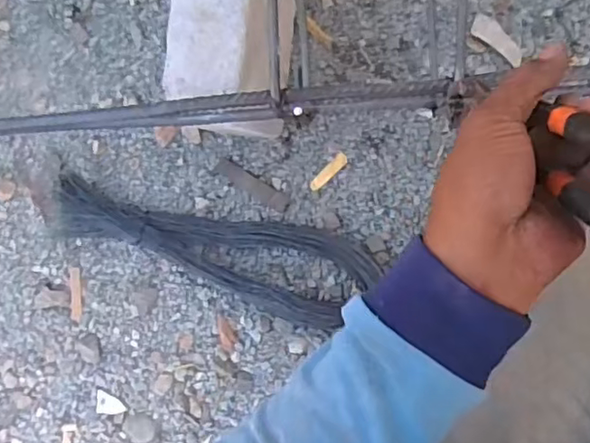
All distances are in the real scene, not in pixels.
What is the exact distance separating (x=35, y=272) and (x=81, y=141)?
188mm

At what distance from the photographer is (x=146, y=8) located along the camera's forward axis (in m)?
0.72

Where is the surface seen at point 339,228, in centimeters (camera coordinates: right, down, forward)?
(5.4, 0.8, 71.6)

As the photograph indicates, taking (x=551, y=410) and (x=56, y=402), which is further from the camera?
(x=56, y=402)

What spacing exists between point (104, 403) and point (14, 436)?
5.51 inches

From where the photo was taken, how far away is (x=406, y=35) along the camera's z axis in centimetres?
69.2

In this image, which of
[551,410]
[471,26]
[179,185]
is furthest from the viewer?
[179,185]

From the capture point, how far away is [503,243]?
27.3cm

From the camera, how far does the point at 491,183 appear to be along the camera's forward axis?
0.28 metres

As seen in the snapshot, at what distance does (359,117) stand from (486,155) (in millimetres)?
439

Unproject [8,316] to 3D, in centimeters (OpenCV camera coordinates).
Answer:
(-38.6, 12.9, 78.6)

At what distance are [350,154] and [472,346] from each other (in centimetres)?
45.6

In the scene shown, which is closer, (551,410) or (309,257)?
(551,410)

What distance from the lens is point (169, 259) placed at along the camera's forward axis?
73.8 cm

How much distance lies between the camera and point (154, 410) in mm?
763

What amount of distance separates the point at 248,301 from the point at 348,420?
1.521 feet

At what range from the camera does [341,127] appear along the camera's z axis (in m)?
0.71

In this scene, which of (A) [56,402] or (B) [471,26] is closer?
(B) [471,26]

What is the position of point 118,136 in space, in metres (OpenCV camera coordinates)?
(-0.227, -0.109, 0.753)

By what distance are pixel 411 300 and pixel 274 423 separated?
0.10m

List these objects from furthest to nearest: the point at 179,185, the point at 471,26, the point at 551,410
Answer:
the point at 179,185 > the point at 471,26 > the point at 551,410

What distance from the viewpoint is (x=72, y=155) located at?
2.493ft

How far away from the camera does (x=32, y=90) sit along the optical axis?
0.76 meters
